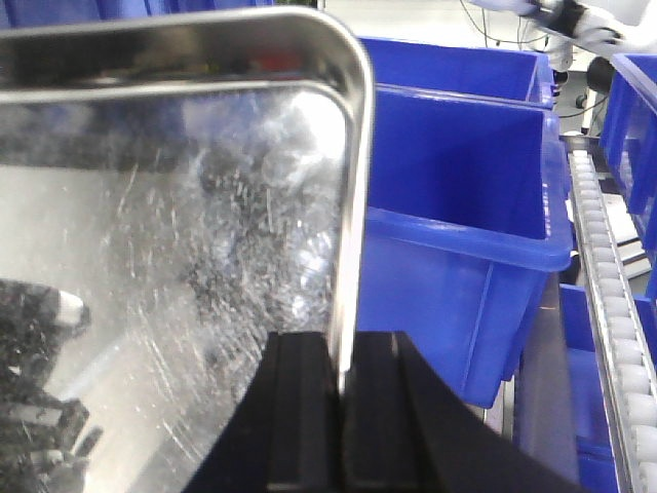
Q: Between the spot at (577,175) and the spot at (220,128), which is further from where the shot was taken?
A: The spot at (577,175).
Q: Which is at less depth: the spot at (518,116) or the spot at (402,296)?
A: The spot at (402,296).
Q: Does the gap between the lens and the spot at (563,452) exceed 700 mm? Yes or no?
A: No.
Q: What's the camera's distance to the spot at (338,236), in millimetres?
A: Approx. 168 mm.
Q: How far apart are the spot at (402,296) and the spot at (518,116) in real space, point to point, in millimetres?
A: Approx. 326 mm.
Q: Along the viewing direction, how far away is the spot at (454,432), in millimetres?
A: Approx. 79 mm.
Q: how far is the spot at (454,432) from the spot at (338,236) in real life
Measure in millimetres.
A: Approx. 95 mm.
